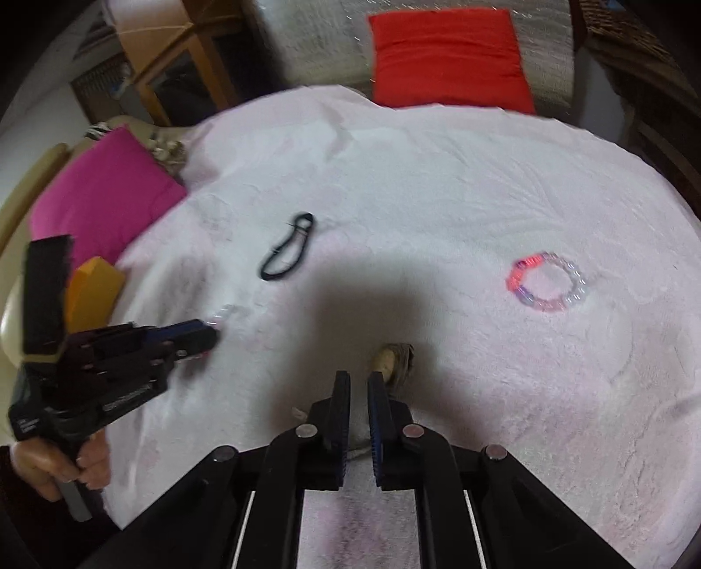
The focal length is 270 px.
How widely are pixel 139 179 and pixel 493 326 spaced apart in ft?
2.156

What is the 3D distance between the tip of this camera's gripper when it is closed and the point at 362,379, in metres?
0.022

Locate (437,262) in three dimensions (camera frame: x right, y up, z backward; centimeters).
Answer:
(5.6, 3.1, -17.6)

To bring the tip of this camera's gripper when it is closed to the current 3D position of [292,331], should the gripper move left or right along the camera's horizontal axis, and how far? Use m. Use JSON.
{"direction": "left", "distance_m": 0.044}

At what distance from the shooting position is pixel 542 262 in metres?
0.149

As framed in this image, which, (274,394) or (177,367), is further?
(177,367)

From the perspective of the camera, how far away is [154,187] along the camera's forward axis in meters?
0.409

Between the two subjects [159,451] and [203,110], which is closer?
[159,451]

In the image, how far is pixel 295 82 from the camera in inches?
27.69

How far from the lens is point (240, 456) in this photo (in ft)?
0.221

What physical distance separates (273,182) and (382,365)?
0.300 meters

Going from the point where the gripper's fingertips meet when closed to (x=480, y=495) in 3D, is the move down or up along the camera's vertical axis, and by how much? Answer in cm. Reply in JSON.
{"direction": "down", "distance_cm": 1.7}

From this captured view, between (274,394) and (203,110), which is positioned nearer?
(274,394)

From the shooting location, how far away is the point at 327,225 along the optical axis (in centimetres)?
22.5

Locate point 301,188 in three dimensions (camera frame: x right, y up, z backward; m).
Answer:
(-0.062, 0.140, -0.290)

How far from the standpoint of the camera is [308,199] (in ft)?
0.885

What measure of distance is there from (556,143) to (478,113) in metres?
0.155

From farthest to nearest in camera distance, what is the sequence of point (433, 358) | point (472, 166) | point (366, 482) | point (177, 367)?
1. point (472, 166)
2. point (177, 367)
3. point (433, 358)
4. point (366, 482)

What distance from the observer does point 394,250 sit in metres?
0.191

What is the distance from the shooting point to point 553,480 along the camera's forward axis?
8.9cm

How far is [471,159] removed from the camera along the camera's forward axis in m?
0.248

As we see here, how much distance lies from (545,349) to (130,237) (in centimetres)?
65.7

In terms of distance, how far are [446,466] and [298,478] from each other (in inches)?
1.57

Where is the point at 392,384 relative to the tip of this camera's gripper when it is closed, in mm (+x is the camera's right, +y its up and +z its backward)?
(19, -4, -10)

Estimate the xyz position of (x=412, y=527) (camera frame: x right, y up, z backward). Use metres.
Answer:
(0.029, -0.110, -0.099)

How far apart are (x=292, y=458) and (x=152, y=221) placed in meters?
0.581

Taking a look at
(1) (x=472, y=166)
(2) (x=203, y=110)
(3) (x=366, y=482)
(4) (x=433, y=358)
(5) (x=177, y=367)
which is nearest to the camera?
(3) (x=366, y=482)
